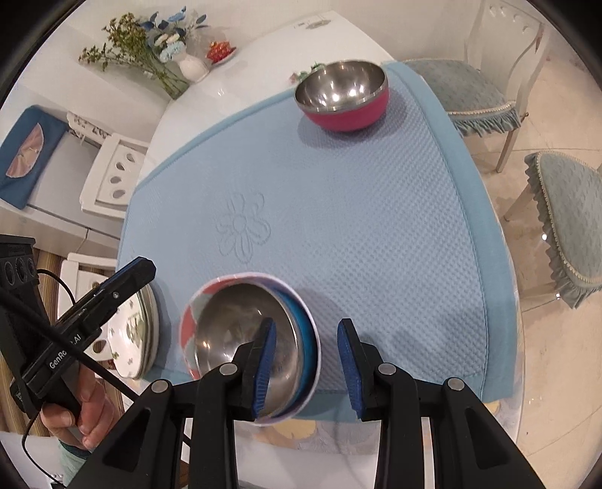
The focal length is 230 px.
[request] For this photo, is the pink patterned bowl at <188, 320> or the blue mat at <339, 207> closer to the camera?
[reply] Going with the pink patterned bowl.
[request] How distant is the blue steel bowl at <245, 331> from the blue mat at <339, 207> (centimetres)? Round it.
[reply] The distance is about 16 centimeters.
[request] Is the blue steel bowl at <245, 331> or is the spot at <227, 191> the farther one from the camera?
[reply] I'd go with the spot at <227, 191>.
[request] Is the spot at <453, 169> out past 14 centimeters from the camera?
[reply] Yes.
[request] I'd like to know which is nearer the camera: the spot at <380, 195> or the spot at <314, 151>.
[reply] It looks like the spot at <380, 195> is nearer.
